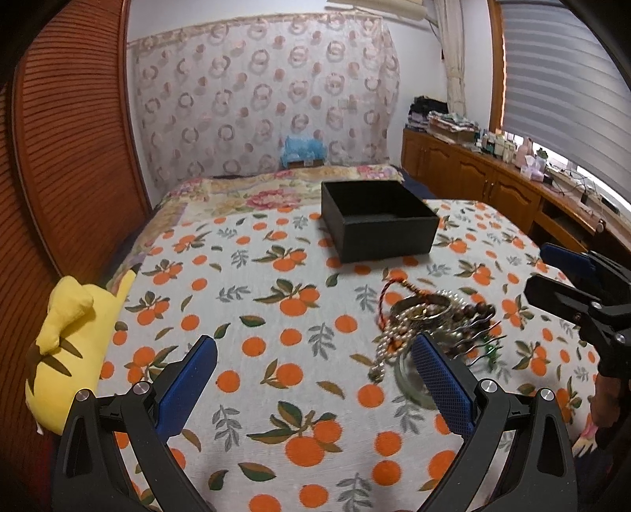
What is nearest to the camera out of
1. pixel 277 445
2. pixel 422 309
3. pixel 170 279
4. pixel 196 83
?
pixel 277 445

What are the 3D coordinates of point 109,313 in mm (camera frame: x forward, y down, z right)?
(395, 104, -469)

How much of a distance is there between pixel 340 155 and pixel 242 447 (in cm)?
223.1

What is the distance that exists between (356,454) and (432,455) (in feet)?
0.193

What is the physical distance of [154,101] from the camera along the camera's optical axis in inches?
52.49

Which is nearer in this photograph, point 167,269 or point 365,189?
point 167,269

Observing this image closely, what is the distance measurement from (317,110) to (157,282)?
2.045 meters

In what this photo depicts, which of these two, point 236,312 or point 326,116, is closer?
point 236,312

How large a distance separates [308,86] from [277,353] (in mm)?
2132

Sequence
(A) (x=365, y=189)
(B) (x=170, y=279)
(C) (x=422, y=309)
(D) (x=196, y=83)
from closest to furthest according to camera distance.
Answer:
(C) (x=422, y=309) → (B) (x=170, y=279) → (A) (x=365, y=189) → (D) (x=196, y=83)

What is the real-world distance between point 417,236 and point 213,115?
203.8cm

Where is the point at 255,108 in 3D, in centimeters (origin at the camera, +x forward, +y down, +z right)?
(165.0, -131.4, -49.3)

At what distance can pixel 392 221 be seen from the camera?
26.1cm

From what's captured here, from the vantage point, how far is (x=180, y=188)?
1195mm

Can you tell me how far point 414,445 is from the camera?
5.21 inches

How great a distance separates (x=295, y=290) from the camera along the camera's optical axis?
0.849 feet

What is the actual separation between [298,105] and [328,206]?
1906mm

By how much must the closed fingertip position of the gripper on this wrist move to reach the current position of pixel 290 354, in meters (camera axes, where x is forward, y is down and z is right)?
(0.069, 0.040, -0.022)

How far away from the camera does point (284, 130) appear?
1.837 m

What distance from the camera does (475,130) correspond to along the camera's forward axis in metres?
1.350

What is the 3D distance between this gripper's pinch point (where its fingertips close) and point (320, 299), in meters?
0.117

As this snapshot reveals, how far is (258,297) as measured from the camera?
0.250m

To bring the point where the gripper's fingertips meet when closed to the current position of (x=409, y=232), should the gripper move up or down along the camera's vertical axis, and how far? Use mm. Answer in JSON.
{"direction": "up", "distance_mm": 77}

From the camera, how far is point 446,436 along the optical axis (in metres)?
0.133

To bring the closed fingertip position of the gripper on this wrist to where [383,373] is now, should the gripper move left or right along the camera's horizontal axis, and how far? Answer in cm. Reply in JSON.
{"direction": "right", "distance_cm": 5.7}

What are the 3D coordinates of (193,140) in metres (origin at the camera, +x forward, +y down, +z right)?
(1.673, -1.085, -1.044)

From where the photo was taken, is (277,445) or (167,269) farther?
(167,269)
